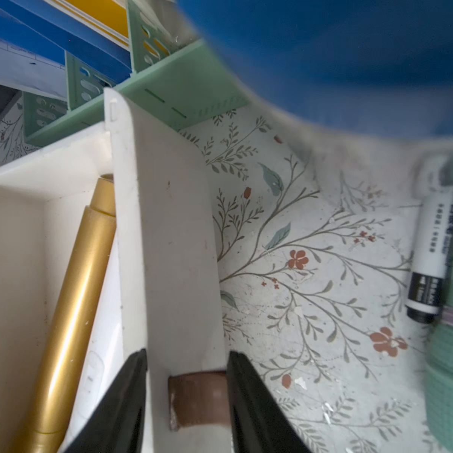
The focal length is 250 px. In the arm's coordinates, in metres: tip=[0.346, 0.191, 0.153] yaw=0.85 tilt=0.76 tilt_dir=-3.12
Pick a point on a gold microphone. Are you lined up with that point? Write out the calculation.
Gold microphone: at (40, 435)
Where the gripper would land, going straight down: (283, 297)
Offset right in the picture ≈ -0.136 m
Offset up in the picture ≈ -0.083 m
Picture right, in the arm's axes = (cos(yaw), sin(yaw)) = (cos(0.85), sin(0.85)) = (0.660, 0.751)
Picture up, in the arm's axes = (-sin(yaw), cos(yaw)) = (-0.751, 0.660)
Move = offset right * picture right + offset up * picture up = -0.136 * (0.660, 0.751) + (-0.083) * (-0.751, 0.660) = (-0.027, -0.157) m
New position = tip + move = (0.346, 0.191) + (-0.027, -0.157) = (0.319, 0.034) m
Distance to move = sqrt((-0.027)^2 + (-0.157)^2) = 0.159 m
Lined up (within 0.02 m)? 0.159 >= 0.02, so no
